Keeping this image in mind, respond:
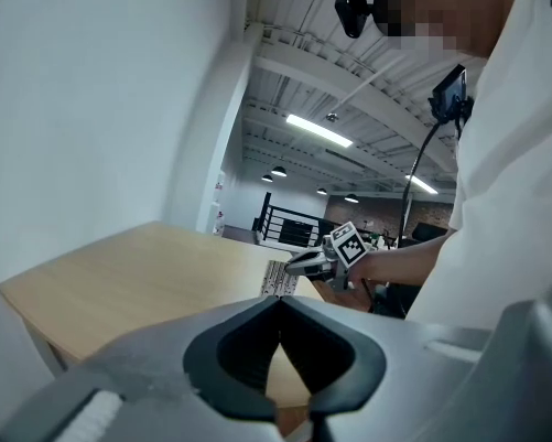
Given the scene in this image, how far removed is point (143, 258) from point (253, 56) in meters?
2.239

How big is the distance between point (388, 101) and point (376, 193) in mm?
2789

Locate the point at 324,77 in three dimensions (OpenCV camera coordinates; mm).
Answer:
(638, -1826, 1662)

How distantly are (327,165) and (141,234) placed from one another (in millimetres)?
4553

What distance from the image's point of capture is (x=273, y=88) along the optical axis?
2465 millimetres

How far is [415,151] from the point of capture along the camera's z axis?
2.866 m

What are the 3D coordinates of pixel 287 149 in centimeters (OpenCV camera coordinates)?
(30.5, -193.3, 423.9)

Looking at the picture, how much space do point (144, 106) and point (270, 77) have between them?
2.510m

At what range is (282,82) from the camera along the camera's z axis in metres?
2.246

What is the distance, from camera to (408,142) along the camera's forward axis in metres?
2.716

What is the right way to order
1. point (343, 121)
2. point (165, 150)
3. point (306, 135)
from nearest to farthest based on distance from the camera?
point (165, 150) < point (343, 121) < point (306, 135)

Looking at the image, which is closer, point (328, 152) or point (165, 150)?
point (165, 150)

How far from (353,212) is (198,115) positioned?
4261 millimetres

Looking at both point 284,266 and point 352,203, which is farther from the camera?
point 352,203

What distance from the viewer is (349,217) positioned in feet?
14.278

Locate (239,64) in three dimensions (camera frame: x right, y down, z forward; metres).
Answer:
(-0.346, -1.506, 1.198)

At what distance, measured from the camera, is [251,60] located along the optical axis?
4.488ft

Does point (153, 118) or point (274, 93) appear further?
point (274, 93)

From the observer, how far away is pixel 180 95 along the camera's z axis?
0.824 m

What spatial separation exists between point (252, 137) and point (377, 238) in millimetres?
4101

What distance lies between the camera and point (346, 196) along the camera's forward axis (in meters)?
4.274

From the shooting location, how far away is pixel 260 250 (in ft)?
3.674

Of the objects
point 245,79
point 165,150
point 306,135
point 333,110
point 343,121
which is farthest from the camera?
point 306,135
